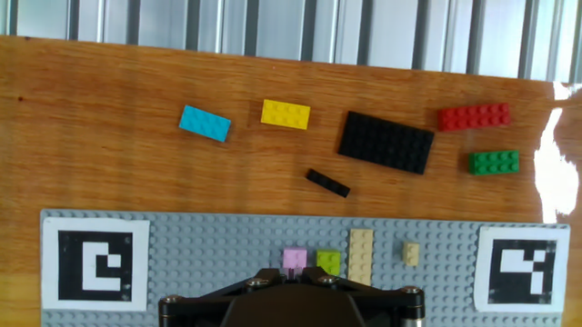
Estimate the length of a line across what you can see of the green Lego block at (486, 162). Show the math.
Physical span ≈ 3.5 cm
Opposite edges: (469, 164), (519, 161)
Span in pixels = √((519 - 469)² + (164 - 161)²) = 50 px
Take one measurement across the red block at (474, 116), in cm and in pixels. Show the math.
Physical span ≈ 5.0 cm
Opposite edges: (438, 120), (508, 113)
Span in pixels = √((508 - 438)² + (120 - 113)²) = 70 px
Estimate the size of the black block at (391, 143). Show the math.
Physical span ≈ 6.2 cm
Opposite edges: (344, 132), (428, 153)
Span in pixels = √((428 - 344)² + (153 - 132)²) = 87 px
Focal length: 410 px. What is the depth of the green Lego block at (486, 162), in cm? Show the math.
Distance from the camera = focal length · physical span / span in pixels = 410 · 3.5 / 50 = 28.7 cm
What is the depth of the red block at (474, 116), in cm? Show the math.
Distance from the camera = focal length · physical span / span in pixels = 410 · 5.0 / 70 = 29.3 cm
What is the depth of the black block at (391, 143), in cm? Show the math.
Distance from the camera = focal length · physical span / span in pixels = 410 · 6.2 / 87 = 29.2 cm
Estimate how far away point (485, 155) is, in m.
0.292
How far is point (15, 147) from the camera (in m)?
0.280
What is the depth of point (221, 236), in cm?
29.3
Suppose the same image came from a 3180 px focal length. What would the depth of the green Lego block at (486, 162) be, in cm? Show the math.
Distance from the camera = focal length · physical span / span in pixels = 3180 · 3.5 / 50 = 222.6 cm
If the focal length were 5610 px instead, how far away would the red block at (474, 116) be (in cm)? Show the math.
Distance from the camera = focal length · physical span / span in pixels = 5610 · 5.0 / 70 = 400.7 cm
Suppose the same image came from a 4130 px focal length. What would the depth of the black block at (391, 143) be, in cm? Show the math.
Distance from the camera = focal length · physical span / span in pixels = 4130 · 6.2 / 87 = 294.3 cm
